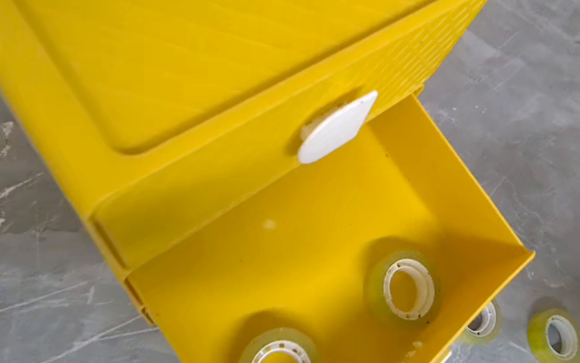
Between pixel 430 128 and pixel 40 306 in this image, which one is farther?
pixel 40 306

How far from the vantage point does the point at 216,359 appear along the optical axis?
25.4 cm

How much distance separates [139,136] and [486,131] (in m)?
0.405

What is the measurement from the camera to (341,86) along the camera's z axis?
6.90 inches

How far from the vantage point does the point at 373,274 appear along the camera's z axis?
279 mm

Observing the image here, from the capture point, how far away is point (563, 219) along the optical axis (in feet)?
1.403

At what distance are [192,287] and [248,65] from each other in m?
0.150

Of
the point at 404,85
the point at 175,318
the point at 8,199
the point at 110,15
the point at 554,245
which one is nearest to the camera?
the point at 110,15

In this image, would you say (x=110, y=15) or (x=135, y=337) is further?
(x=135, y=337)

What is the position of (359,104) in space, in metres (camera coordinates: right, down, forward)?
(0.030, -0.029, 0.180)

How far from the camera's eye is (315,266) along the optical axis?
0.281 meters

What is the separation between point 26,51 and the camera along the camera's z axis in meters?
0.141

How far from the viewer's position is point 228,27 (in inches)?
6.26

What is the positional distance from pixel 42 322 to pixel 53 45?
0.232 meters

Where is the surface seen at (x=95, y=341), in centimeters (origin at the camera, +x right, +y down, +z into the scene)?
(-12.6, 10.0, 31.8)

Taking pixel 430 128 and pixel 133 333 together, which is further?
pixel 133 333

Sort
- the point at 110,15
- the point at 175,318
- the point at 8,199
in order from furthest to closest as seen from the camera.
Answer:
1. the point at 8,199
2. the point at 175,318
3. the point at 110,15

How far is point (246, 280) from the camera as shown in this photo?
0.271 m

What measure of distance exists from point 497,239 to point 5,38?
253 mm

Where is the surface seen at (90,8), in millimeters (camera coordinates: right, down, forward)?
(-60, -50, 151)

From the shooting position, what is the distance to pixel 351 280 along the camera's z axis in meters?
0.281

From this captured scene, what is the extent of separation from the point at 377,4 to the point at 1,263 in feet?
0.962

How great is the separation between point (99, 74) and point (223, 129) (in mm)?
38
